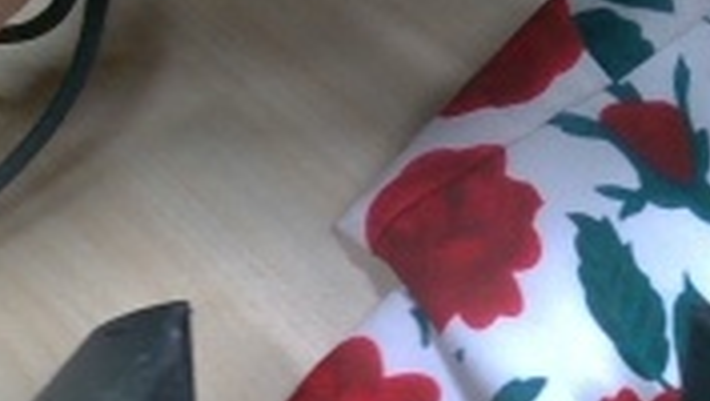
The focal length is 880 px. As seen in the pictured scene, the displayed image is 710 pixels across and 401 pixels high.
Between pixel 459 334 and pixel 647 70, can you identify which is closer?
pixel 459 334

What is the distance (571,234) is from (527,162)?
12 millimetres

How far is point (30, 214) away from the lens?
126mm

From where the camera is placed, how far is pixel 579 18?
0.439ft

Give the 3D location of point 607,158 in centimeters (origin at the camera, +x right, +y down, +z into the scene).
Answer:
(3.5, -0.6, 12.1)

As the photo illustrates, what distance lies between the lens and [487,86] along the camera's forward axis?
130mm

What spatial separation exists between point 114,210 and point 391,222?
0.132ft

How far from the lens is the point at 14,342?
0.113m

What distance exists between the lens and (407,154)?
0.127m

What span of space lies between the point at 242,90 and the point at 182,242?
0.099 feet

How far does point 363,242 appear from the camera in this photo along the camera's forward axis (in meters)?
0.122

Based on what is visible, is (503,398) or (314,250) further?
(314,250)

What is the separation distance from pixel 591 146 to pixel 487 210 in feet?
0.060

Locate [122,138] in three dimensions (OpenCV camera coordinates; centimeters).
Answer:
(-3.5, -0.9, 13.5)

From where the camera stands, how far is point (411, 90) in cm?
14.2

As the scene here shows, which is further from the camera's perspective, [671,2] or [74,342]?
[671,2]

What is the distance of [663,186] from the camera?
0.391 ft

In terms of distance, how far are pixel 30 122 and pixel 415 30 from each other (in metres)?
0.064

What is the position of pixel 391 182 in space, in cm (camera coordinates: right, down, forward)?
(0.5, -0.2, 12.4)

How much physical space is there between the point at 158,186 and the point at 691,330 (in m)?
0.078

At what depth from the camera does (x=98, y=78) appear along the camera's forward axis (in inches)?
5.62
